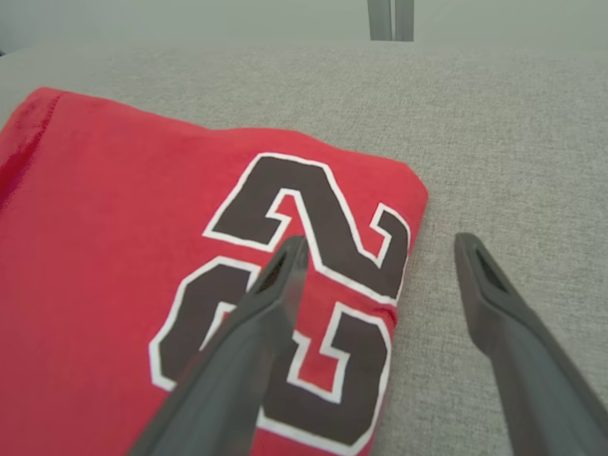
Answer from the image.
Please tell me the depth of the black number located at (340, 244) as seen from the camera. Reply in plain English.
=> From the viewpoint of this photo, the black number located at (340, 244) is 0.130 m away.
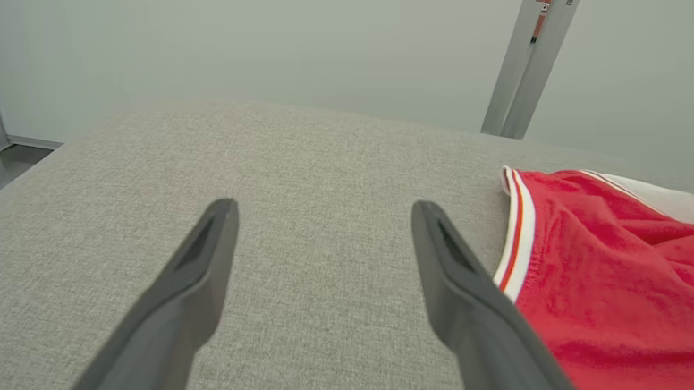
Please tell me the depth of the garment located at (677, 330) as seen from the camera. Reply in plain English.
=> From the viewpoint of this photo, the garment located at (677, 330) is 0.228 m away.
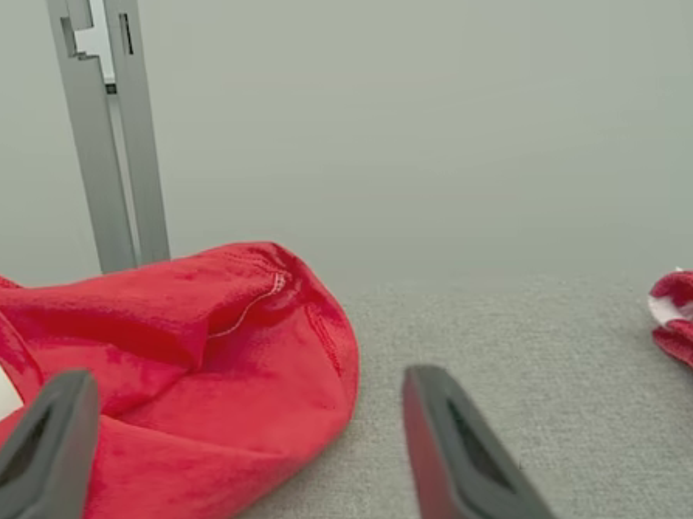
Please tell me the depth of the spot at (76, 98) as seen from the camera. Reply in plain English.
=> From the viewpoint of this photo, the spot at (76, 98) is 0.726 m away.
